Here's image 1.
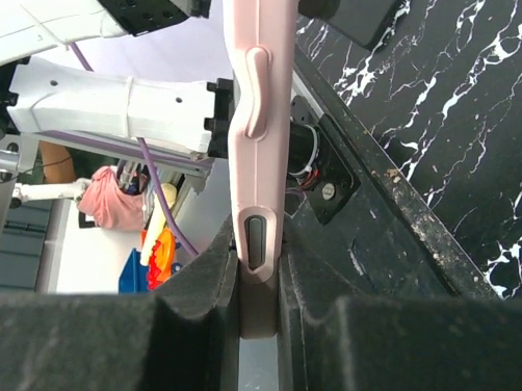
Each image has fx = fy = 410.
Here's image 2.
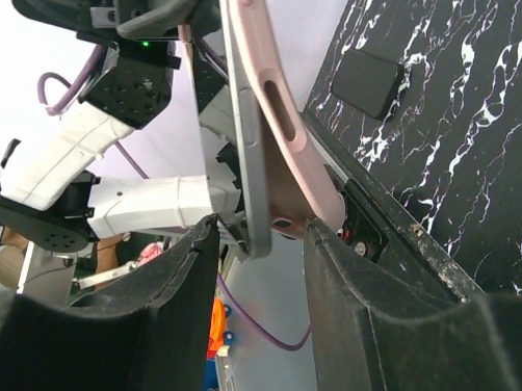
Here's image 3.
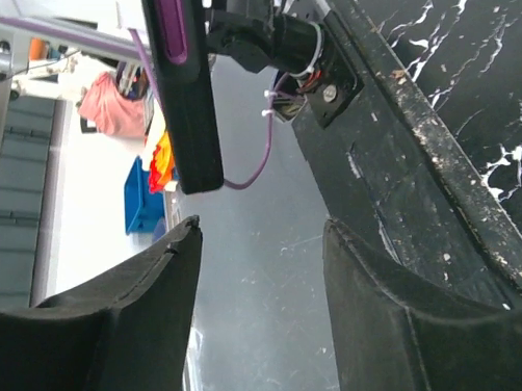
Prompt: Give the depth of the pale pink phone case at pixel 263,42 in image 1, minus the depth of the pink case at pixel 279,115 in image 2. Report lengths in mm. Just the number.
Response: -54

